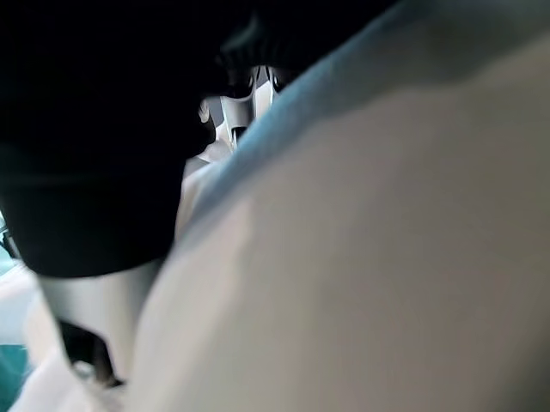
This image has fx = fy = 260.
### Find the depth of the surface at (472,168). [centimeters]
Somewhere near 9.0 cm.

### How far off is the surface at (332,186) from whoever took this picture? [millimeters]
Roughly 100 mm from the viewpoint.

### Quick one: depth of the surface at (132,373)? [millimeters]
Roughly 80 mm from the viewpoint.

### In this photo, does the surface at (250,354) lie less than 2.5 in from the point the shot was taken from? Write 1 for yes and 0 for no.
0

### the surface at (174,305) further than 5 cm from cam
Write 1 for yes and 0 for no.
1

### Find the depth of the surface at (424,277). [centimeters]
Looks like 8.6 cm.

